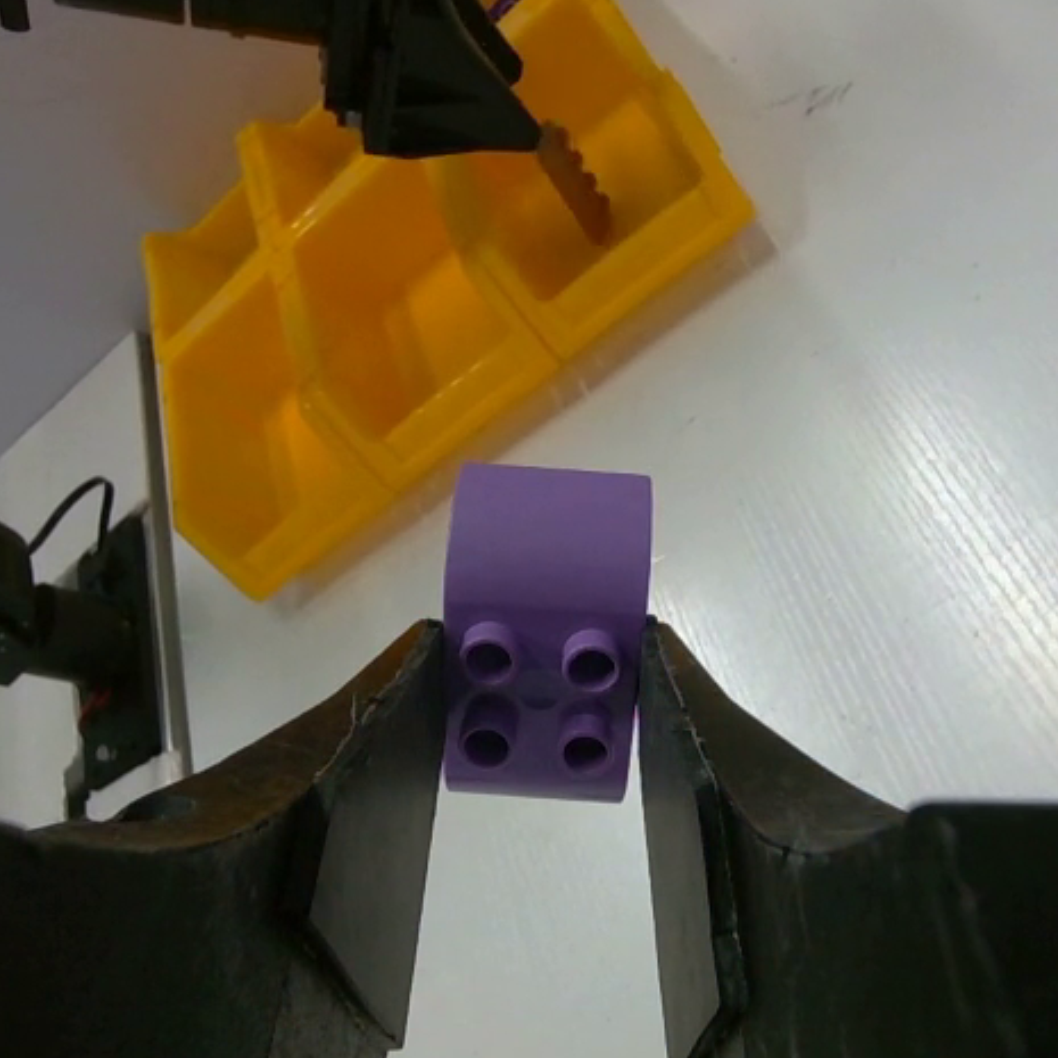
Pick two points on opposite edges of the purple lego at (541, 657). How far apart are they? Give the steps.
Real span ≈ 5.6 cm
Opposite edges: (532, 795), (554, 470)
Apparent span = √((554 − 532)² + (795 − 470)²) = 326 px
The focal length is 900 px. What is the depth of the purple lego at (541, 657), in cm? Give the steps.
Depth = focal length × real span / apparent span = 900 × 5.6 / 326 = 15.5 cm
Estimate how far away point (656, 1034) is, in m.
0.36
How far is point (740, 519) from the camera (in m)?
0.41
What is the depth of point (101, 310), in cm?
75.9
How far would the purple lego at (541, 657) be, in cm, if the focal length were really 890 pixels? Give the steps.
Depth = focal length × real span / apparent span = 890 × 5.6 / 326 = 15.3 cm
